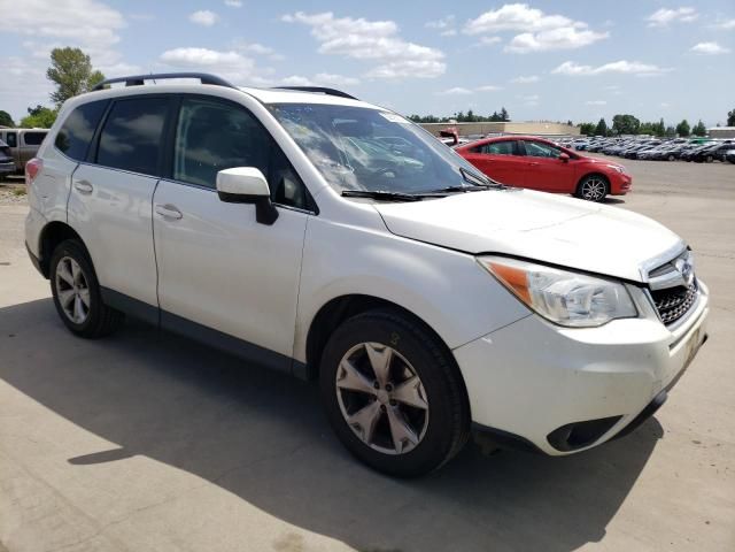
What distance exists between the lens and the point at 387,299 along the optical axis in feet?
9.13

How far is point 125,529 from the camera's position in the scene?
8.43ft

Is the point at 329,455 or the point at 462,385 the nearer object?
the point at 462,385

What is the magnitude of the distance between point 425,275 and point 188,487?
146cm

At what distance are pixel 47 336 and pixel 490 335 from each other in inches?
150

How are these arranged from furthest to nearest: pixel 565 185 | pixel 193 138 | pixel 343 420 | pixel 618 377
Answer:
pixel 565 185, pixel 193 138, pixel 343 420, pixel 618 377

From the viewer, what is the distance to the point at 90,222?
434 cm

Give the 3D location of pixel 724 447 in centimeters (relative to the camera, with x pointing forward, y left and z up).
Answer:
(332, -188, -91)

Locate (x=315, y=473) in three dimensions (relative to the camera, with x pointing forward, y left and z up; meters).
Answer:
(3.03, 0.25, -0.95)

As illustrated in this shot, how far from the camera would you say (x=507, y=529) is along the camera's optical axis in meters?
2.63

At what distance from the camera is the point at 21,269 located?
282 inches

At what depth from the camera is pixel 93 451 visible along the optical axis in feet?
10.4

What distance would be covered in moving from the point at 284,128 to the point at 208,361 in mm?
1884

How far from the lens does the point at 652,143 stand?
205ft

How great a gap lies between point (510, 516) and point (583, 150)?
7748 centimetres

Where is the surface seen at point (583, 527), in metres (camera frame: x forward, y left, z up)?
(2.65, -0.91, -1.06)

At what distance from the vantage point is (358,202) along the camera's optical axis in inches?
120

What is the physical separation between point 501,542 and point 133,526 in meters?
1.51

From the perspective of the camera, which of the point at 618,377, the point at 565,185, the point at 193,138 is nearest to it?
the point at 618,377

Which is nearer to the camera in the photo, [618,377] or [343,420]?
[618,377]

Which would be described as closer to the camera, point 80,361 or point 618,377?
point 618,377

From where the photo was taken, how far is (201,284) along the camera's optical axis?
3.60 m

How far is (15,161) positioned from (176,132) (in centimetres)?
1738
